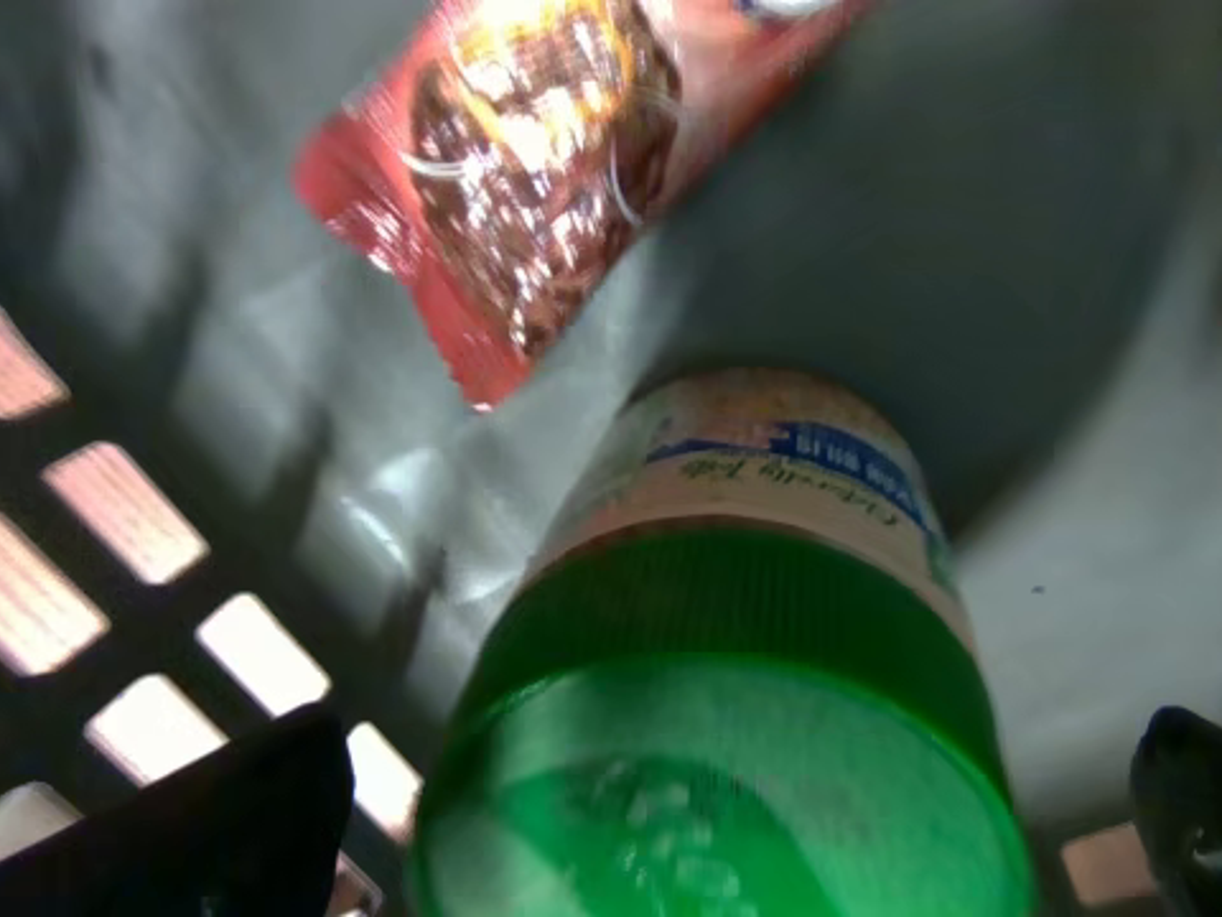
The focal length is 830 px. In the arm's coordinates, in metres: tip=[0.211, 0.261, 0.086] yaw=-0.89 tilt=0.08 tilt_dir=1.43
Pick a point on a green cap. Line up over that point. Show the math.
Green cap: pixel (729, 750)
Where the gripper would land: (727, 752)
Offset right in the image ≈ 0.001 m
Offset up in the image ≈ 0.014 m
Image right, in the arm's axes = (cos(yaw), sin(yaw)) = (cos(-0.89), sin(-0.89)) = (0.629, -0.777)
Image up, in the arm's axes = (-sin(yaw), cos(yaw)) = (0.777, 0.629)
Move = offset right × image right + offset up × image up = 0.001 × (0.629, -0.777) + 0.014 × (0.777, 0.629) = (0.012, 0.008) m
Goal = tip + move = (0.211, 0.261) + (0.012, 0.008) = (0.223, 0.269) m
Length of the move = √(0.012² + 0.008²) = 0.014 m
Lined up to begin with (within 0.02 m)? 0.014 < 0.02, so yes
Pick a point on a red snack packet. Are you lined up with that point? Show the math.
Red snack packet: pixel (538, 154)
Where the gripper would land: (727, 752)
Offset right in the image ≈ -0.031 m
Offset up in the image ≈ 0.061 m
Image right, in the arm's axes = (cos(yaw), sin(yaw)) = (cos(-0.89), sin(-0.89)) = (0.629, -0.777)
Image up, in the arm's axes = (-sin(yaw), cos(yaw)) = (0.777, 0.629)
Move = offset right × image right + offset up × image up = -0.031 × (0.629, -0.777) + 0.061 × (0.777, 0.629) = (0.028, 0.062) m
Goal = tip + move = (0.211, 0.261) + (0.028, 0.062) = (0.239, 0.323) m
Length of the move = √(0.028² + 0.062²) = 0.068 m
Lined up (within 0.02 m)? 0.068 ≥ 0.02, so no
